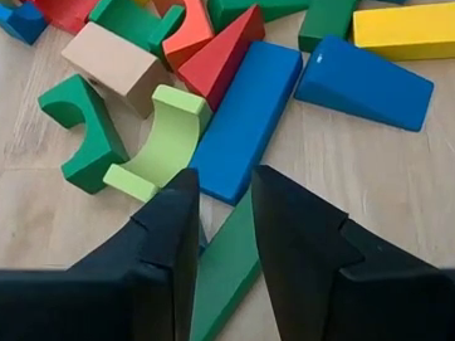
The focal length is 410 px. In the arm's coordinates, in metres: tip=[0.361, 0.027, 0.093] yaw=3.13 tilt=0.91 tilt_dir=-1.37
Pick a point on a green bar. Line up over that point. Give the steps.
Green bar: pixel (228, 262)
Where the gripper would land: (266, 265)
Error right in the image ≈ -0.017 m
Error up in the image ≈ 0.001 m
Image right, in the arm's axes = (cos(yaw), sin(yaw)) = (cos(3.13), sin(3.13)) = (-1.000, 0.012)
Image up, in the arm's axes = (-sin(yaw), cos(yaw)) = (-0.012, -1.000)
Move = error right * image right + error up * image up = -0.017 * (-1.000, 0.012) + 0.001 * (-0.012, -1.000) = (0.017, -0.001) m
Goal = tip + move = (0.361, 0.027) + (0.017, -0.001) = (0.378, 0.026) m
Distance to move = sqrt(0.017^2 + (-0.001)^2) = 0.017 m
Already lined up (within 0.02 m)? 0.017 < 0.02, so yes
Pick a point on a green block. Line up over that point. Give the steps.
Green block: pixel (328, 16)
Where the gripper would land: (266, 265)
Error right in the image ≈ 0.049 m
Error up in the image ≈ 0.126 m
Image right, in the arm's axes = (cos(yaw), sin(yaw)) = (cos(3.13), sin(3.13)) = (-1.000, 0.012)
Image up, in the arm's axes = (-sin(yaw), cos(yaw)) = (-0.012, -1.000)
Move = error right * image right + error up * image up = 0.049 * (-1.000, 0.012) + 0.126 * (-0.012, -1.000) = (-0.051, -0.125) m
Goal = tip + move = (0.361, 0.027) + (-0.051, -0.125) = (0.310, -0.098) m
Distance to move = sqrt((-0.051)^2 + (-0.125)^2) = 0.135 m
Already lined up (within 0.02 m)? 0.135 >= 0.02, so no
